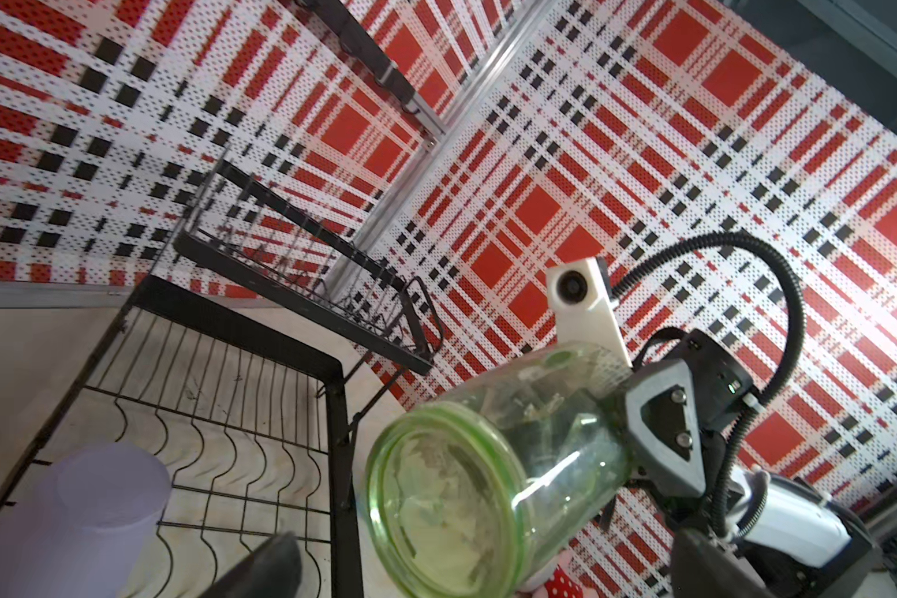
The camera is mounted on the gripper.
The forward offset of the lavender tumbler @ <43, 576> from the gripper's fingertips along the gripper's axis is 7.8 centimeters.
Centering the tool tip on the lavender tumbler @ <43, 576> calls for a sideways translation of 24.2 centimeters to the left.
